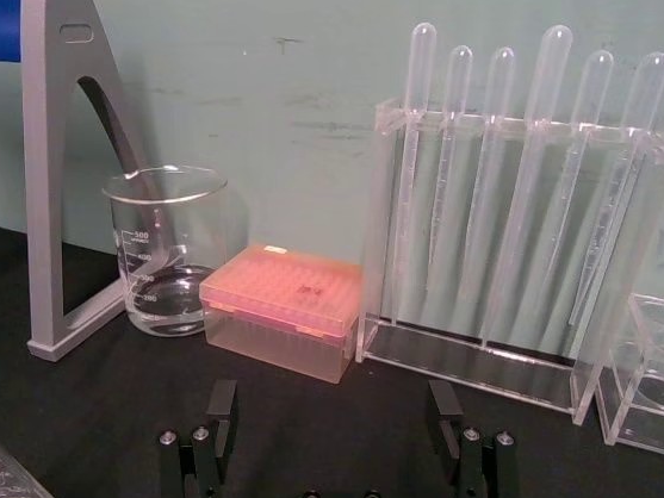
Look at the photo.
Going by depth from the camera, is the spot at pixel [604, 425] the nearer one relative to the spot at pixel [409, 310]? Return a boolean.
true

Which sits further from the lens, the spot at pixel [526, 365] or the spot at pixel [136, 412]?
the spot at pixel [526, 365]

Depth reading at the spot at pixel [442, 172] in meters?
roughly 0.341 meters

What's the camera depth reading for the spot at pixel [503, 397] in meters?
roughly 0.329 meters

